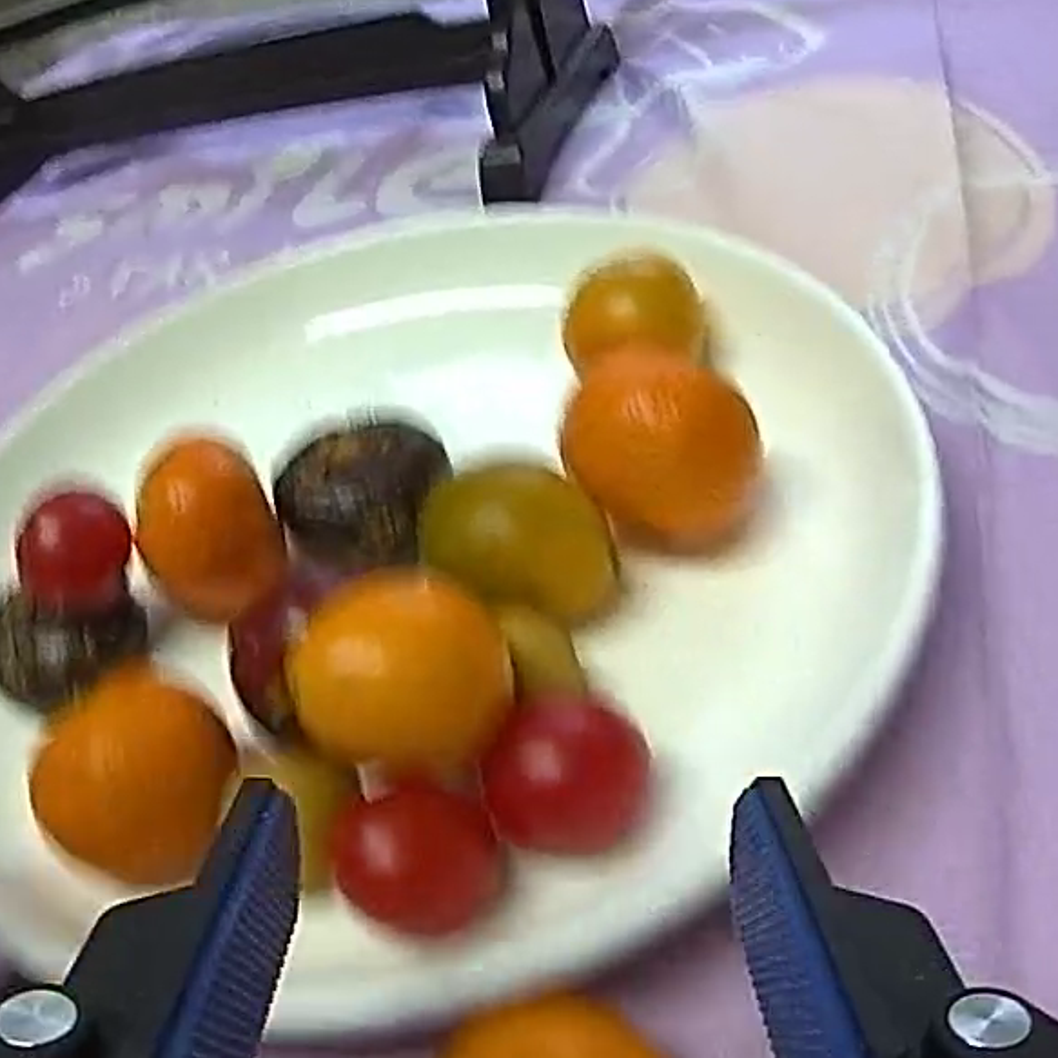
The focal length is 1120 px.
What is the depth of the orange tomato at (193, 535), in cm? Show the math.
True size ≈ 3.4 cm
Edge pixels: (146, 567), (264, 488)
Size in pixels = √((264 − 146)² + (567 − 488)²) = 142 px
Distance from the camera = focal length × true size ÷ size in pixels = 1120 × 3.4 ÷ 142 = 26.8 cm
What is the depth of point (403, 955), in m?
0.191
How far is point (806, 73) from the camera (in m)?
0.419
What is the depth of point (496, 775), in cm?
19.2
